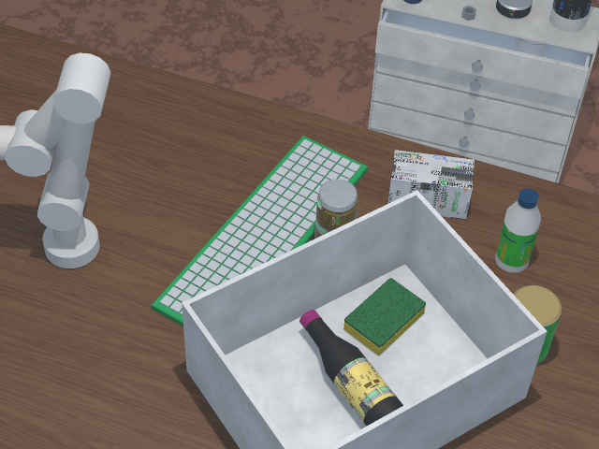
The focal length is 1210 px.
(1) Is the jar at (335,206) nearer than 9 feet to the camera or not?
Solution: Yep.
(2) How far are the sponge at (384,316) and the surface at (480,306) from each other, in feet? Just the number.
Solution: 0.5
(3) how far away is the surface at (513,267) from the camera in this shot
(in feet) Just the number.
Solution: 6.3
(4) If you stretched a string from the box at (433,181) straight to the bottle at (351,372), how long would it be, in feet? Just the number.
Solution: 1.3
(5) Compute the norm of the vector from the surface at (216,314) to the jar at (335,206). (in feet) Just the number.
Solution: 0.9
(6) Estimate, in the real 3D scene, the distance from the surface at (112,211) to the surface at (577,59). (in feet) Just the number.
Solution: 4.8
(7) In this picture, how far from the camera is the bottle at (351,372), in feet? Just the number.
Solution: 5.7
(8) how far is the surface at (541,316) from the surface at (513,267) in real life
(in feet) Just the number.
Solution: 0.6
